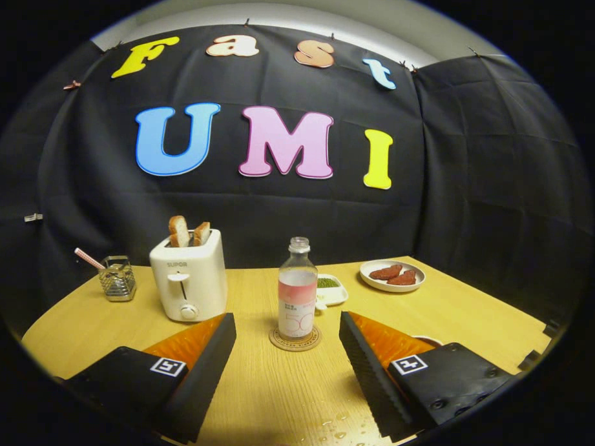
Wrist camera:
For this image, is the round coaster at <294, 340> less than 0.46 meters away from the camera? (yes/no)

yes

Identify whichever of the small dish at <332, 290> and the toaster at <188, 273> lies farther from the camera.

The small dish sits farther back.

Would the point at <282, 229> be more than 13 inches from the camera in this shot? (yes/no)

yes

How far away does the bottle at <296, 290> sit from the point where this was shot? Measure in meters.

Looks like 0.284 meters.

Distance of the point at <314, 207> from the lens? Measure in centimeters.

I'd estimate 78.2 centimeters.

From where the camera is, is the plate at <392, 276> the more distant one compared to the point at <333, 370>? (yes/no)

yes

